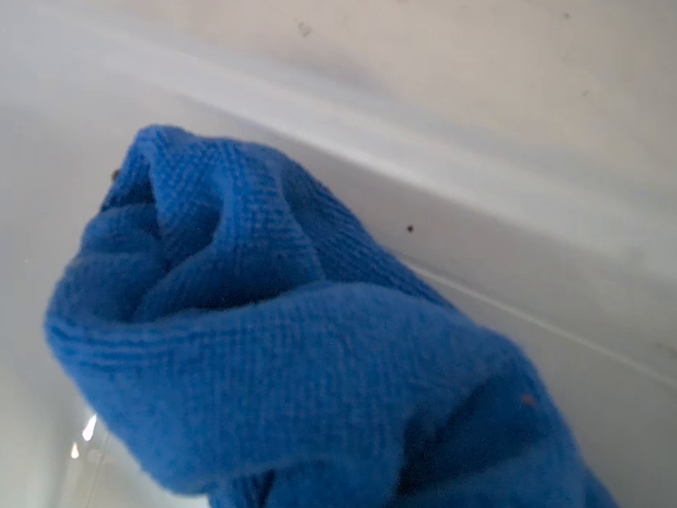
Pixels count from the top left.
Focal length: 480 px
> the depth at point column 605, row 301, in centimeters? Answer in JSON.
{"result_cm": 8.8}
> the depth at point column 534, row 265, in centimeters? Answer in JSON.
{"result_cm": 9.0}
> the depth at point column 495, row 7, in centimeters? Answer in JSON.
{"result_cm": 8.8}
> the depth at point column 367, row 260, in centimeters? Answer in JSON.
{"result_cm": 9.0}
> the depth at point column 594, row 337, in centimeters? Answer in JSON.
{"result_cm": 8.9}
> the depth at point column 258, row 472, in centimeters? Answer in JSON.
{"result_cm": 7.0}
